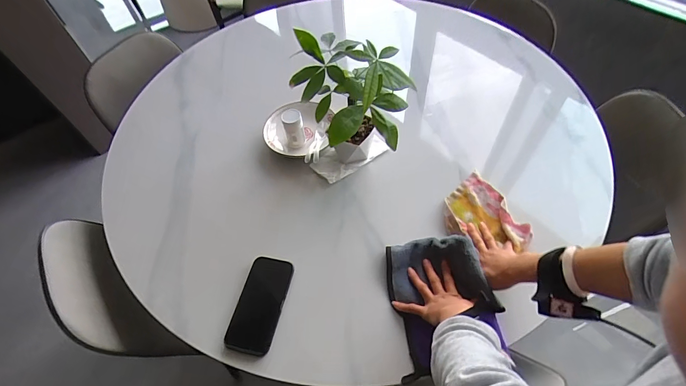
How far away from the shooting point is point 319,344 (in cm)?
60.1

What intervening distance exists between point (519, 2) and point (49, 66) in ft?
5.870

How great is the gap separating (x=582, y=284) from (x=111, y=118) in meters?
1.224

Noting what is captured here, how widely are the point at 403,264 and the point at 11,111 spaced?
72.34 inches

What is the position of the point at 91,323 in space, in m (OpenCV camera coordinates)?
(-0.457, 0.237, 0.644)

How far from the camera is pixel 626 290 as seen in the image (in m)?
0.430

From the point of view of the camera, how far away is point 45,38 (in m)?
1.352

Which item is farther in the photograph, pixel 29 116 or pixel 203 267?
pixel 29 116

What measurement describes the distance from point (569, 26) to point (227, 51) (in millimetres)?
1226

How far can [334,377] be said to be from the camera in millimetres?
567

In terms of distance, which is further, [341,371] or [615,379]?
[615,379]

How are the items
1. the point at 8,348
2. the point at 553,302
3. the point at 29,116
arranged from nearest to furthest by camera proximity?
the point at 553,302 < the point at 8,348 < the point at 29,116

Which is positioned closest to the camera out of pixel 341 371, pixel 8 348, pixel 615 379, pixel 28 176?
pixel 341 371

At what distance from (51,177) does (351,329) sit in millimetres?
1927

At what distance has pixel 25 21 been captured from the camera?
1.273 metres

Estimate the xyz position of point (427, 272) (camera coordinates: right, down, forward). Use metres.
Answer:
(0.151, 0.143, 0.632)

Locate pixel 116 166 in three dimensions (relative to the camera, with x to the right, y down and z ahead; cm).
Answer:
(-56.3, -6.7, 87.9)

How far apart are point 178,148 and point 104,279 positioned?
1.109 ft

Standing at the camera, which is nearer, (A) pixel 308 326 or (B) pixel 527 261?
(B) pixel 527 261

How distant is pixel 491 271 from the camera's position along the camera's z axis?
0.584 m

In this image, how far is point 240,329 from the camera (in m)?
1.322

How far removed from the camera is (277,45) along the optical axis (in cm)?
110.6

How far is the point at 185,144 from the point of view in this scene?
0.882 metres
